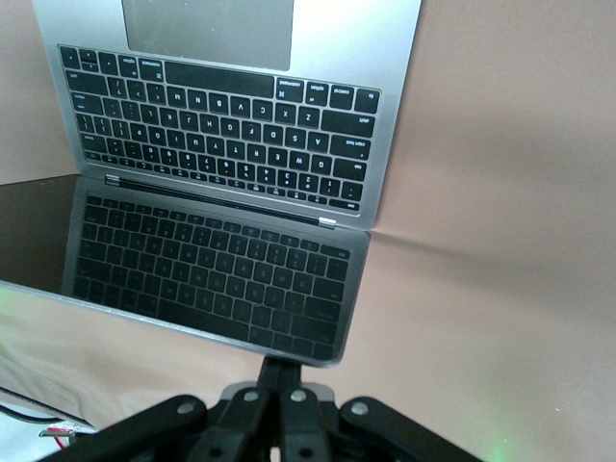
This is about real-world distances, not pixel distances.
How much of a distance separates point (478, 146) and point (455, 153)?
17mm

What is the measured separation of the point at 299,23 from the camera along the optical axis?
0.260 m

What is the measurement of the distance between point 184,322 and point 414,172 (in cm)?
20.6

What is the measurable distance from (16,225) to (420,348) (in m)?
0.367

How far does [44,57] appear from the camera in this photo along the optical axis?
12.73 inches

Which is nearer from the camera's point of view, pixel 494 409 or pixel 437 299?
pixel 437 299

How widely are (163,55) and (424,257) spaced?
278 mm

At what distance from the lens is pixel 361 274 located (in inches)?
10.52

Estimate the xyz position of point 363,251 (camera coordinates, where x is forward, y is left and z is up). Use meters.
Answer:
(0.301, -0.043, -0.015)

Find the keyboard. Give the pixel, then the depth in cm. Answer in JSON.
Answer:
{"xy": [231, 115], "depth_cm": 30.6}

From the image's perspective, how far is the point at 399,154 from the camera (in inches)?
11.64

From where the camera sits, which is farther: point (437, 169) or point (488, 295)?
point (488, 295)

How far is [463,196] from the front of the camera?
0.300 m

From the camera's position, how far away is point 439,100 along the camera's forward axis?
0.270 m

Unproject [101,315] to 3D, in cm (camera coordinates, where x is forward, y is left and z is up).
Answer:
(49.1, 27.7, -11.0)

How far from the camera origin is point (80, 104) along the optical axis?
33.5 centimetres

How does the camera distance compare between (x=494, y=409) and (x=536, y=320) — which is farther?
(x=494, y=409)

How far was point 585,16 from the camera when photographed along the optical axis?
22.8cm
